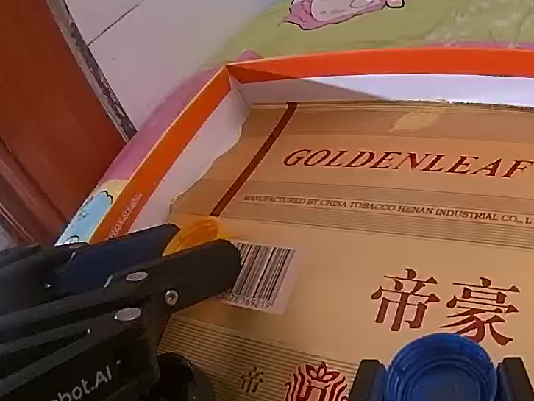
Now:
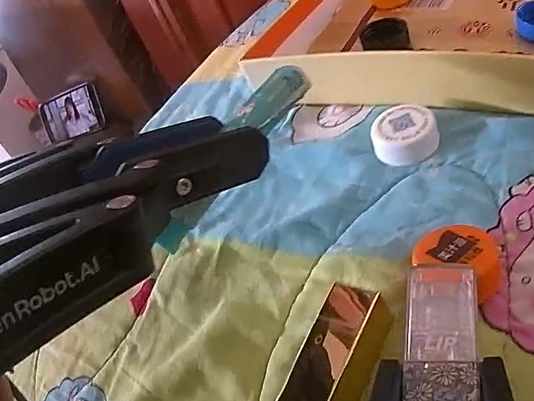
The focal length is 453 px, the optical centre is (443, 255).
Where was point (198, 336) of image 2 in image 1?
out of view
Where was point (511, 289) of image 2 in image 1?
out of view
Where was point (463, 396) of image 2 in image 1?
out of view
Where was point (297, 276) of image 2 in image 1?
out of view
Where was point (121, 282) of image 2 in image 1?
on the gripper
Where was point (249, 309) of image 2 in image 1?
out of view
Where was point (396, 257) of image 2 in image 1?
out of view
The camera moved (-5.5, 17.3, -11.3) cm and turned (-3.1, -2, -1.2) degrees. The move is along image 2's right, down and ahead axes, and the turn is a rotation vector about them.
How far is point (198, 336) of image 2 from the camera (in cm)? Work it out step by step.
Same point in image 1: out of view, so can't triangulate
Estimated depth ≈ 16.3 cm
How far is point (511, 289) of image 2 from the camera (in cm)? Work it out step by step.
Same point in image 1: out of view, so can't triangulate
Estimated depth ≈ 15.7 cm
